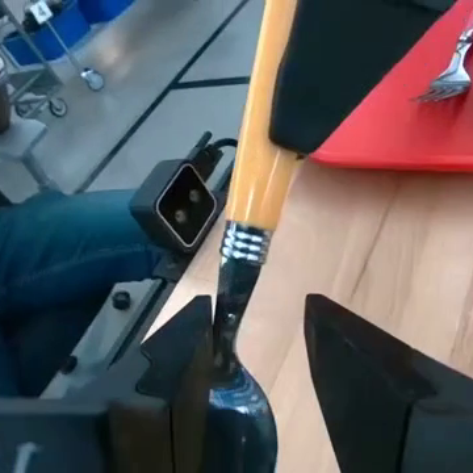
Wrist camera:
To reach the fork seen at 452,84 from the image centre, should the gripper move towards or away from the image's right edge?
Towards.
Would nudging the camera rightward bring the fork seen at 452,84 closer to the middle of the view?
Yes.
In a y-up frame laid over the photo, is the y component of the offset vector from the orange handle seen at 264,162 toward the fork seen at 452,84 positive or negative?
Positive.
